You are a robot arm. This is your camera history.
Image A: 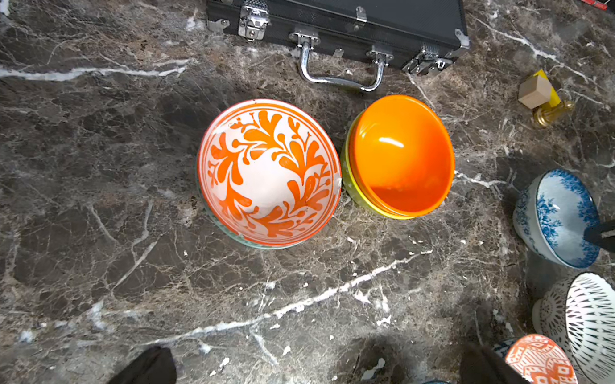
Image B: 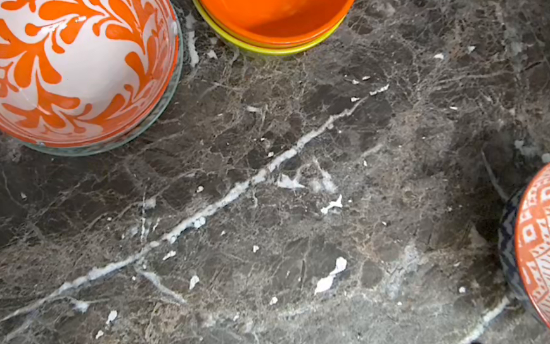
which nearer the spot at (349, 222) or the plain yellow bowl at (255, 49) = the plain yellow bowl at (255, 49)
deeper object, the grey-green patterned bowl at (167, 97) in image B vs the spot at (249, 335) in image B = the spot at (249, 335) in image B
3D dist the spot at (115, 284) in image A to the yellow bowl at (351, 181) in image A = 21.3 cm
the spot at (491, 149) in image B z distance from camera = 33.2 cm
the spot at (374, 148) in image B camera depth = 31.7 cm
